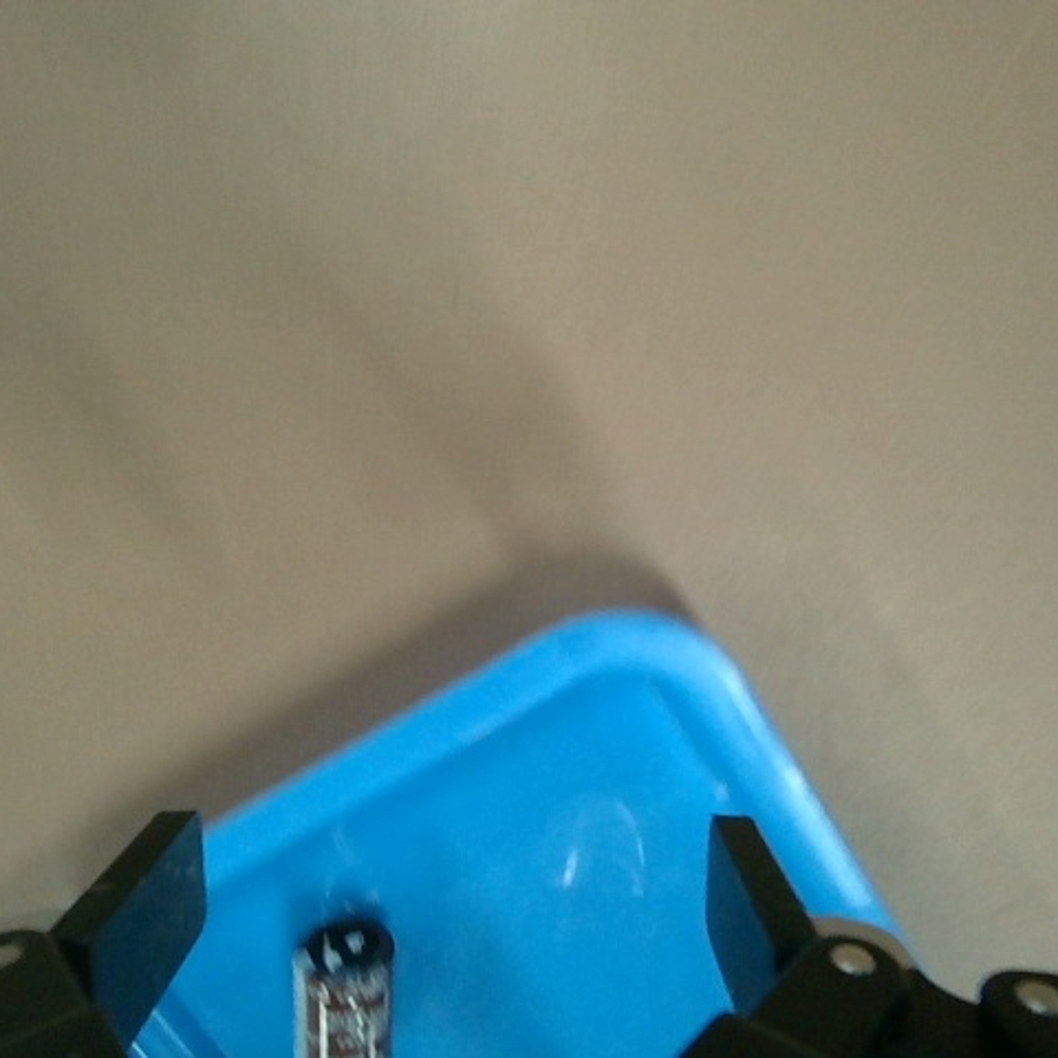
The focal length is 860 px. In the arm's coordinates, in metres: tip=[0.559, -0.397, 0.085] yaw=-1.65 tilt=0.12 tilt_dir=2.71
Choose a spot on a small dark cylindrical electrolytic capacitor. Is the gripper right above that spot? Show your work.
Small dark cylindrical electrolytic capacitor: at (340, 992)
Going straight down, the gripper lands at: (478, 734)
Error right in the picture ≈ -0.043 m
Error up in the picture ≈ -0.085 m
Picture right, in the arm's axes = (cos(yaw), sin(yaw)) = (cos(-1.65), sin(-1.65)) = (-0.079, -0.997)
Picture up, in the arm's axes = (-sin(yaw), cos(yaw)) = (0.997, -0.079)
Move = error right × picture right + error up × picture up = -0.043 × (-0.079, -0.997) + (-0.085) × (0.997, -0.079) = (-0.081, 0.050) m
Target = tip + move = (0.559, -0.397) + (-0.081, 0.050) = (0.478, -0.347) m
Length of the move = √((-0.081)² + 0.050²) = 0.095 m
Lined up (within 0.02 m)? 0.095 ≥ 0.02, so no
